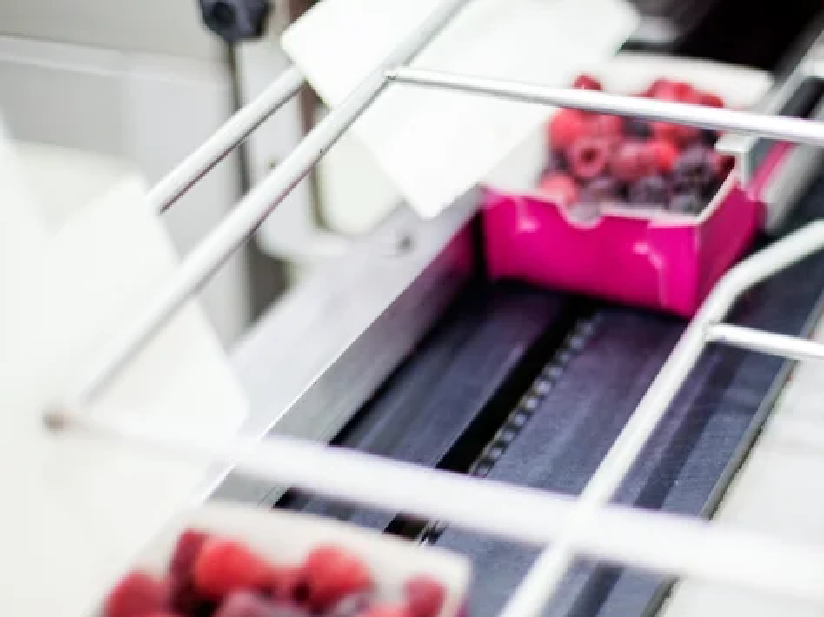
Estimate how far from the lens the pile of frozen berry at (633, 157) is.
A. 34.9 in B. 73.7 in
A. 34.9 in
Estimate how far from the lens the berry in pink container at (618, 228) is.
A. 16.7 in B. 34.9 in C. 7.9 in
B. 34.9 in
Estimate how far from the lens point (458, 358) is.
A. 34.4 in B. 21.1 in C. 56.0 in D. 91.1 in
A. 34.4 in
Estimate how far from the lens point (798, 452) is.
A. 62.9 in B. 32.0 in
B. 32.0 in
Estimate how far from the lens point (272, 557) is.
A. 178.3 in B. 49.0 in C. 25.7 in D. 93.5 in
C. 25.7 in
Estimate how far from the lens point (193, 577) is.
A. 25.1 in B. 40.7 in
A. 25.1 in
